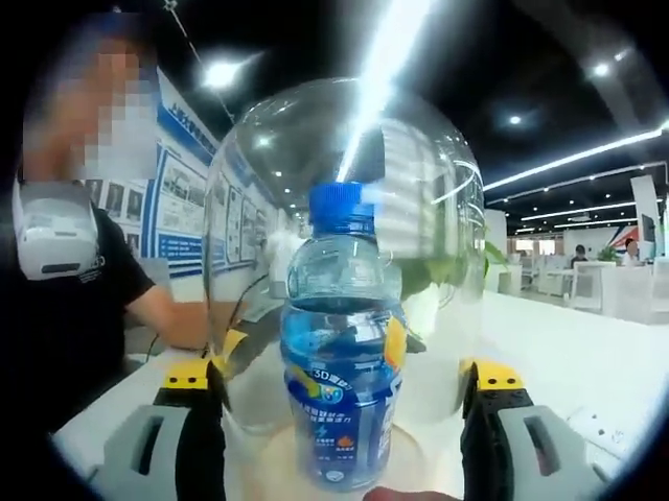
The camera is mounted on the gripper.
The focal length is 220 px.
pixel (191,351) or pixel (179,210) in front = Pixel (191,351).
far object pixel (427,429) vs pixel (358,399) = Pixel (427,429).
range to pixel (203,195) = 234.6 cm.
nearest to cam (pixel (514,344)|pixel (350,415)) = Pixel (350,415).
pixel (203,195) ↔ pixel (427,429) distance = 303.4 cm.
d(pixel (191,351), pixel (358,399)) = 38.7 cm.
distance from pixel (514,344) to pixel (179,210) = 264.2 cm.
